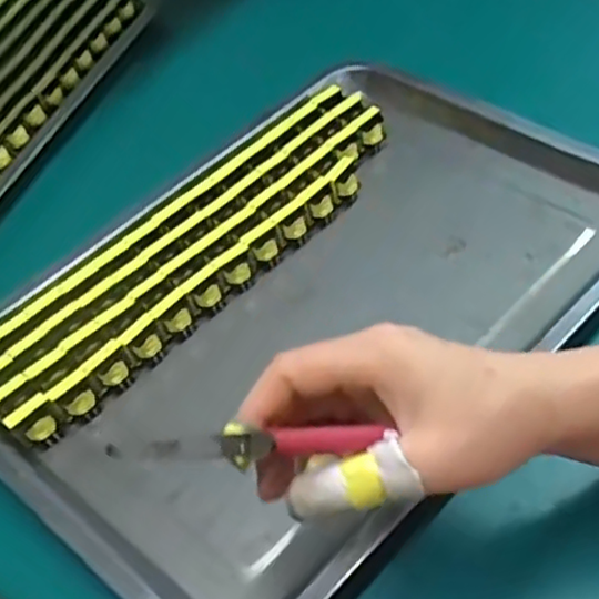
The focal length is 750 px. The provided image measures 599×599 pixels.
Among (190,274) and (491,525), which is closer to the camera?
(491,525)

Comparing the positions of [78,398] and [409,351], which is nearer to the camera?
[409,351]

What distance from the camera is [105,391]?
1.460ft

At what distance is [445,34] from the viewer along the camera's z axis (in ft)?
2.46

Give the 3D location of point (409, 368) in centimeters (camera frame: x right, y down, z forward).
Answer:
(3.9, 2.5, 26.4)

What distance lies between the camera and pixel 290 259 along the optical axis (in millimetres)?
509

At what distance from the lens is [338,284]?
48.3 centimetres

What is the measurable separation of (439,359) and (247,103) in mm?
612

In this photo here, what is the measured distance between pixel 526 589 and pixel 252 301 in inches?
10.04

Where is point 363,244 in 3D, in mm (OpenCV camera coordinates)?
(43, -34, 499)

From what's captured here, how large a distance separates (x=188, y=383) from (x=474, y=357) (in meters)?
0.23

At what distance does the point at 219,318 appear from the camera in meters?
0.48

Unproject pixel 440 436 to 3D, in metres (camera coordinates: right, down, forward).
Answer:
(0.049, 0.047, 0.253)

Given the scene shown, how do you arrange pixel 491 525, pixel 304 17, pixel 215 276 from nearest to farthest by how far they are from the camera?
pixel 491 525
pixel 215 276
pixel 304 17

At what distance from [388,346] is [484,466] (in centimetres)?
5.5

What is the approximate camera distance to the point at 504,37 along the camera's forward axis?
718mm

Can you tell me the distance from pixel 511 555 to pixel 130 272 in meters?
0.29

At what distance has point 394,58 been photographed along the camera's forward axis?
0.79 m

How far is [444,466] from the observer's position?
25.2 centimetres

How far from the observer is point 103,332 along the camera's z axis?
0.46 m

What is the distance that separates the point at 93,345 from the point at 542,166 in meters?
0.31

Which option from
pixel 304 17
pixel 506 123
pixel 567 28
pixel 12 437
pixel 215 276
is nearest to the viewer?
pixel 12 437

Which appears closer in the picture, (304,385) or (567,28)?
(304,385)
